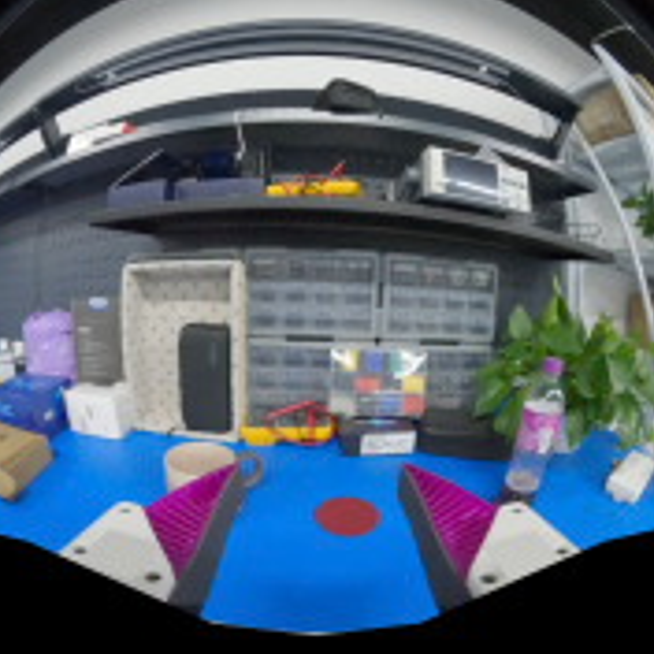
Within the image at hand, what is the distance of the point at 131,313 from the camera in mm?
572

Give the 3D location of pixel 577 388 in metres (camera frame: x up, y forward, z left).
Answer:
(-0.086, 0.368, -0.376)

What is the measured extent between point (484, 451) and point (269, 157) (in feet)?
2.44

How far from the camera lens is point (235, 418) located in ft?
1.93

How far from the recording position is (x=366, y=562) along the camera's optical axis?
302 mm

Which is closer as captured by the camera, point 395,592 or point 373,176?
point 395,592

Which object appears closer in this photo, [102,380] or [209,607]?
[209,607]

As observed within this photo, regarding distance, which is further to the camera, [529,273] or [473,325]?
[529,273]

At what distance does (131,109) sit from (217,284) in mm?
738

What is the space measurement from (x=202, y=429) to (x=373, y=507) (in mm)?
370

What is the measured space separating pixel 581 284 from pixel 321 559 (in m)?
1.09

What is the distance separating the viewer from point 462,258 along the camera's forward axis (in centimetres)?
81.3

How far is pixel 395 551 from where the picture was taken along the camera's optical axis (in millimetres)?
317

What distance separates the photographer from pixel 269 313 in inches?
26.07

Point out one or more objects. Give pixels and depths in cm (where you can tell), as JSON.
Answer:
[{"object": "blue tabletop", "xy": [310, 551], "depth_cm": 32.0}, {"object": "green potted plant", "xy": [577, 362]}]

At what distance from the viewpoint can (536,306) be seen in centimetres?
84.5

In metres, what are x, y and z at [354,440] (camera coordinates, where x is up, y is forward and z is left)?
(-0.203, 0.560, -0.051)

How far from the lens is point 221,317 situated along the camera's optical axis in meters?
0.64
